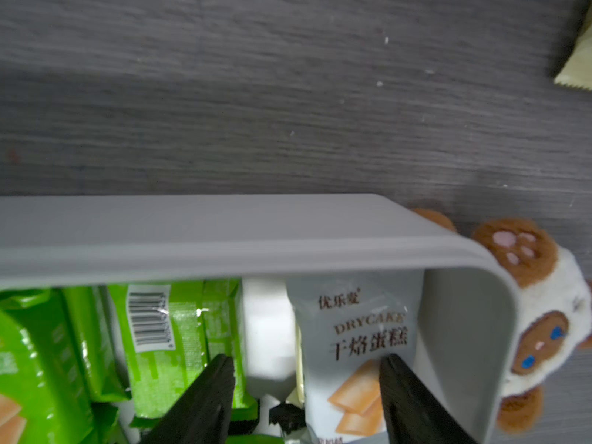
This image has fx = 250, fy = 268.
The approach-axis offset between the TCP and the brown-and-white plush toy at x=546, y=306 is 1 cm.
To face the brown-and-white plush toy at x=546, y=306 head-on, the arm should shift in its camera frame up.
The distance separating the white packet at x=357, y=339 from the fingertips is 2 cm.
The side of the gripper that the brown-and-white plush toy at x=546, y=306 is on is the right.
